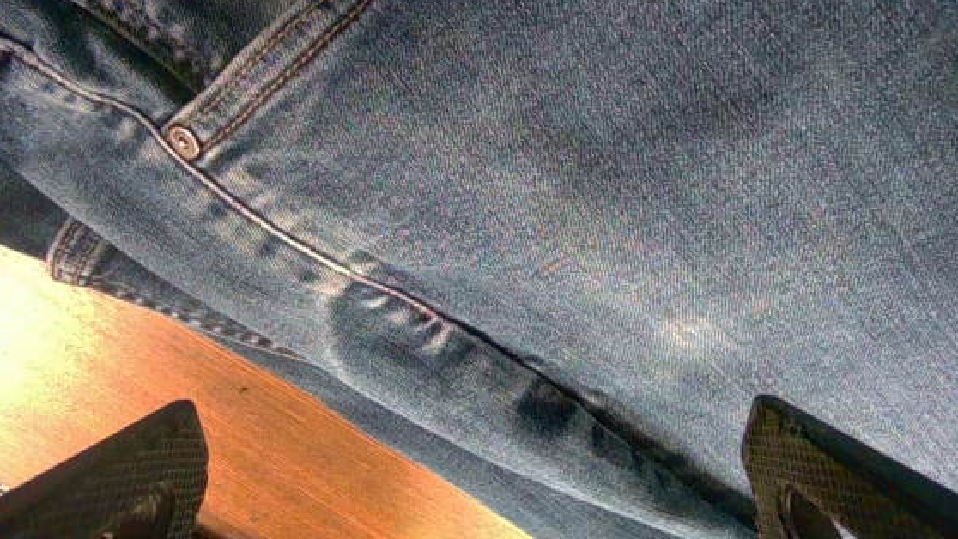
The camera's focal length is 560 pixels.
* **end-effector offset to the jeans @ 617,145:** right by 30 millimetres, then up by 37 millimetres, then forward by 43 millimetres
